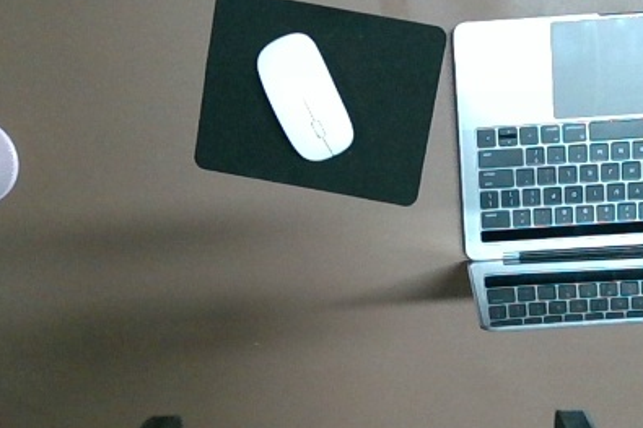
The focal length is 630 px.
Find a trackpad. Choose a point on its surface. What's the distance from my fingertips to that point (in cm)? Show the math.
Where the fingertips would meet: pixel (372, 427), depth ≈ 16.4 cm
Trackpad: pixel (640, 64), depth ≈ 54.4 cm
Ahead = object depth − fingertip depth = 54.4 − 16.4 = 38.0 cm
Right of the fingertips ≈ 20.8 cm
Down from the fingertips ≈ -17.0 cm
Distance = √(ahead² + right² + down²) = √(38.0² + 20.8² + (-17.0)²) = 46.5 cm
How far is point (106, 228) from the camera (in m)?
0.58
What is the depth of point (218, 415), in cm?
60.5
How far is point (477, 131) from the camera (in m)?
0.56
